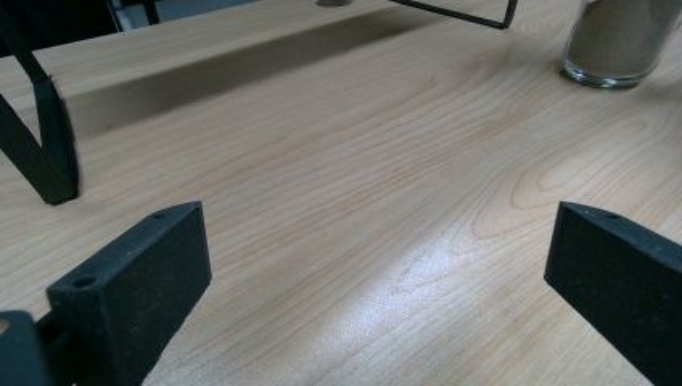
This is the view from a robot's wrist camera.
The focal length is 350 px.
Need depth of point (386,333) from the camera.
193 mm.
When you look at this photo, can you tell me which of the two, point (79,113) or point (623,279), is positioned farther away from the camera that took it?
Point (79,113).
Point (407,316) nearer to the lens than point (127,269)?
Nope.
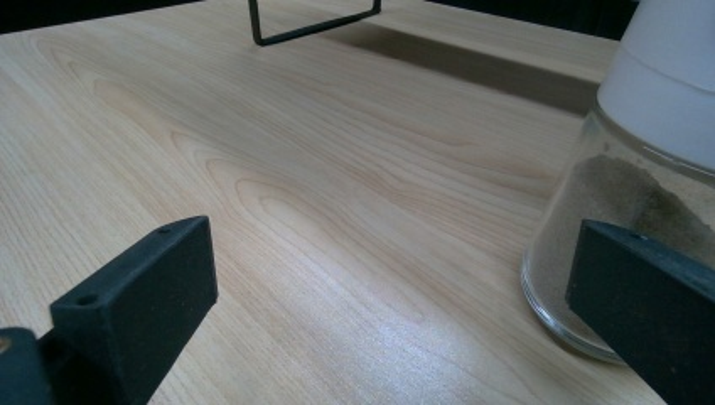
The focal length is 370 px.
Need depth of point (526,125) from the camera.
380 mm.
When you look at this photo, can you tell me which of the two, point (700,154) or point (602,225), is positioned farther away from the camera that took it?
Point (700,154).
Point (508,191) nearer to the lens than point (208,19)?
Yep.
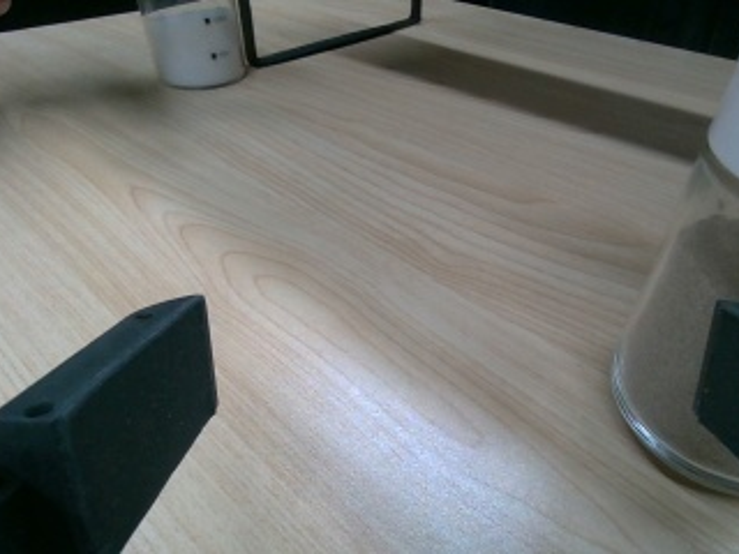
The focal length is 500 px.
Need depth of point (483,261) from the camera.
292 mm.
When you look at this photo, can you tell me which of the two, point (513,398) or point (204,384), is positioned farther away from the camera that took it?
Point (513,398).
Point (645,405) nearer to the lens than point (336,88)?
Yep.
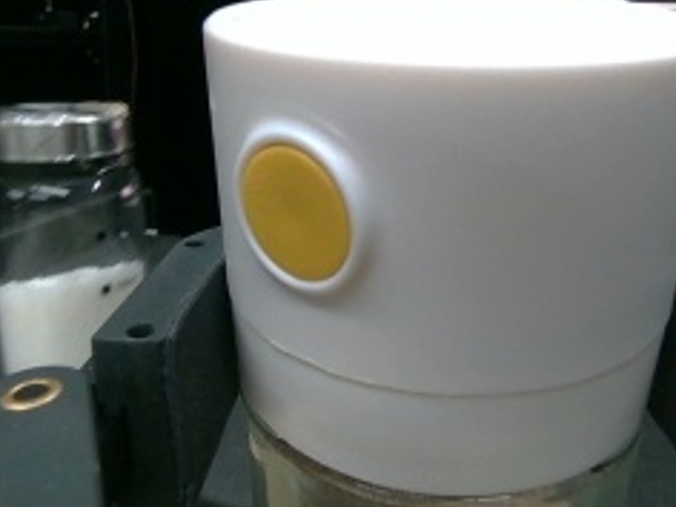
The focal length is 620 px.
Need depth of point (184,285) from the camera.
81 mm.
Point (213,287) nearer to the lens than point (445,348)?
Nope.
